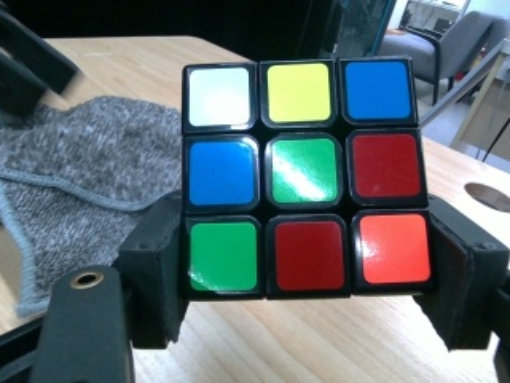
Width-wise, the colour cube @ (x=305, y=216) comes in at 2.3 inches.
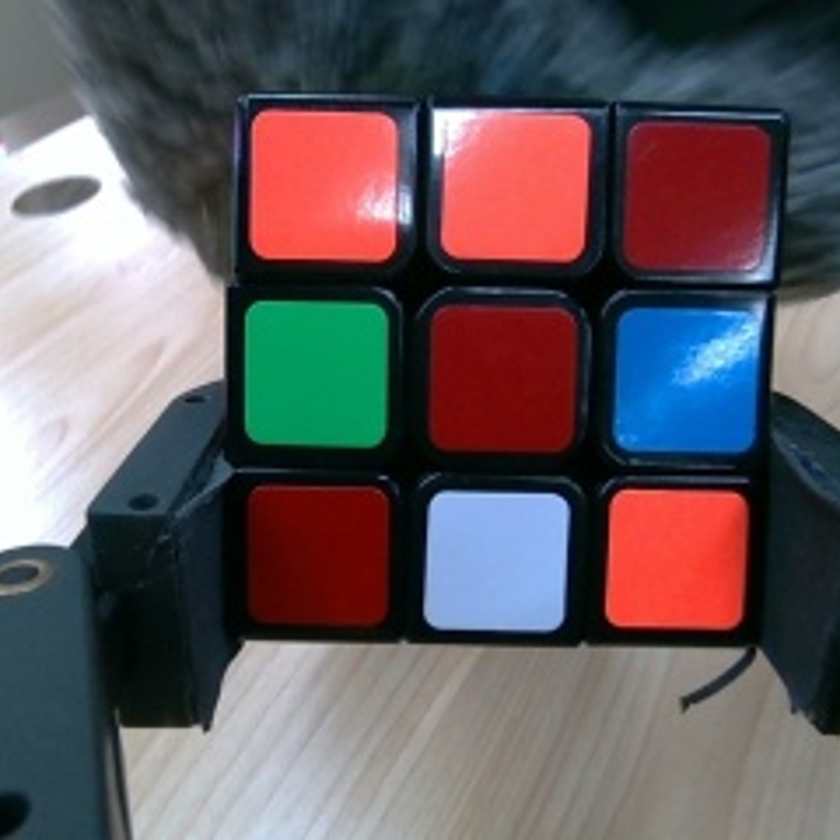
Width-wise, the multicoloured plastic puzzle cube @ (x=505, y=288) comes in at 2.3 inches.
